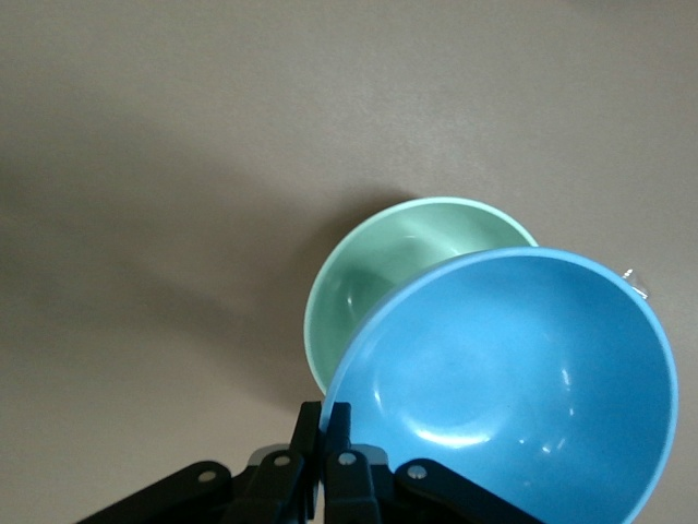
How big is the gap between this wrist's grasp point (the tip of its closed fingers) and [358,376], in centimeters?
2.3

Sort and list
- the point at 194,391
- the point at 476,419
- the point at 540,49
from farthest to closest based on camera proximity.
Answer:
the point at 194,391, the point at 540,49, the point at 476,419

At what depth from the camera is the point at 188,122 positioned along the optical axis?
8.87 inches

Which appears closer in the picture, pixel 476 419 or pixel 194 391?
pixel 476 419

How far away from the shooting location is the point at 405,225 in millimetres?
232

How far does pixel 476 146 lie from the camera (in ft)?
0.821

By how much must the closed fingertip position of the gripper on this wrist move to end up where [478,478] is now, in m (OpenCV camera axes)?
(0.061, 0.022, 0.004)

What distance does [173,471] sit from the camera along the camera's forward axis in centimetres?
28.1

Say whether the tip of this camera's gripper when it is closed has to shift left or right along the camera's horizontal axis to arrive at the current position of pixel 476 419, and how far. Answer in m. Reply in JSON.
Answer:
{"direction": "right", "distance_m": 0.062}

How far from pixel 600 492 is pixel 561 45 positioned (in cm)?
23.0

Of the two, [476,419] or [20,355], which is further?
[20,355]

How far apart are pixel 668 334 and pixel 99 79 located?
397mm

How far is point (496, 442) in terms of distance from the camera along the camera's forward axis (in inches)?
6.80

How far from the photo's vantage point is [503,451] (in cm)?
17.1

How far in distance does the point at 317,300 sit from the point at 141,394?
0.138 metres

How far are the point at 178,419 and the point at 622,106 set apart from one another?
0.339m

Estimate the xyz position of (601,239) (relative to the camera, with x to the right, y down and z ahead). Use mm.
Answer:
(164, -18, 277)

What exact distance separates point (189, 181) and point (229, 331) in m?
0.092

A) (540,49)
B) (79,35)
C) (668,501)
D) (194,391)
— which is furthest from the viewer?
(668,501)

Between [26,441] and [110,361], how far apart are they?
0.247 ft

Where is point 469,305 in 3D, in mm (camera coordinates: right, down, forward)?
(45, 15, 163)

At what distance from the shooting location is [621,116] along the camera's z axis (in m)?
0.257

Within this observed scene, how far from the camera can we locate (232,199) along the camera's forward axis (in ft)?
0.784

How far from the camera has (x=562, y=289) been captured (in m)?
0.148

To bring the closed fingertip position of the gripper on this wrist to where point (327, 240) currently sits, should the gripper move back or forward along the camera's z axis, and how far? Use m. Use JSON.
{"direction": "forward", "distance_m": 0.089}

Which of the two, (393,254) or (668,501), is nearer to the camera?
(393,254)

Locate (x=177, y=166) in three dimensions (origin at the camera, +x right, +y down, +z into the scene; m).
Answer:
(-0.096, -0.055, 0.230)
